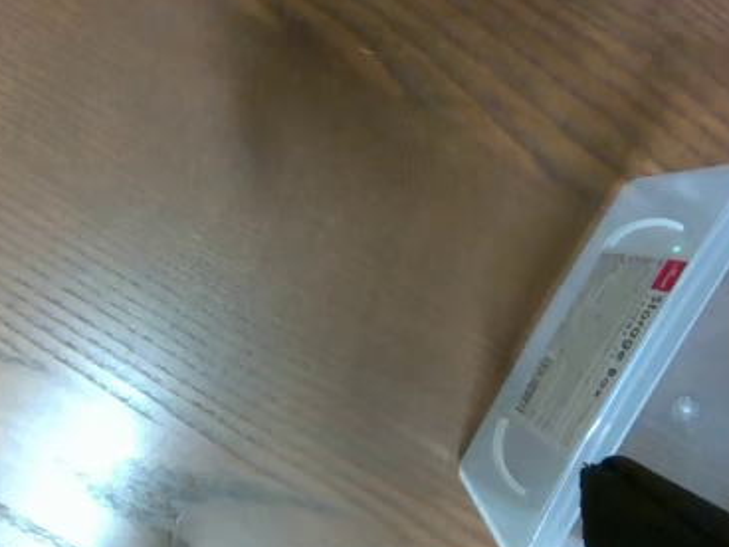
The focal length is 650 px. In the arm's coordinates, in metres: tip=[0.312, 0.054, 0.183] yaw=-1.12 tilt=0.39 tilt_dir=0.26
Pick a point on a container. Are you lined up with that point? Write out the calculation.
Container: at (718, 341)
Going straight down, the gripper lands at: (239, 304)
Offset right in the picture: about 0.229 m
Offset up in the picture: about -0.018 m
Picture right, in the arm's axes = (cos(yaw), sin(yaw)) = (cos(-1.12), sin(-1.12)) = (0.436, -0.900)
Picture up, in the arm's axes = (-sin(yaw), cos(yaw)) = (0.900, 0.436)
Move = offset right * picture right + offset up * picture up = 0.229 * (0.436, -0.900) + (-0.018) * (0.900, 0.436) = (0.084, -0.214) m
Target = tip + move = (0.312, 0.054) + (0.084, -0.214) = (0.396, -0.160) m
Distance to move = sqrt(0.084^2 + (-0.214)^2) = 0.230 m
Lined up (within 0.02 m)? 0.230 >= 0.02, so no
